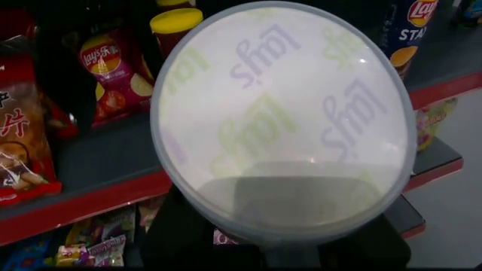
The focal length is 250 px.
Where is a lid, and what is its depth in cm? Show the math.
Position in the image: (175, 21)
Edges: (150, 27), (201, 14)
Apparent size = √((201 - 150)² + (27 - 14)²) = 53 px
Physical size ≈ 6.9 cm
Depth = focal length · physical size / apparent size = 250 · 6.9 / 53 = 32.5 cm
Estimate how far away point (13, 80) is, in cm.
43.5
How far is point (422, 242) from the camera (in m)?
1.22
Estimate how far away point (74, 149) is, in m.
0.47
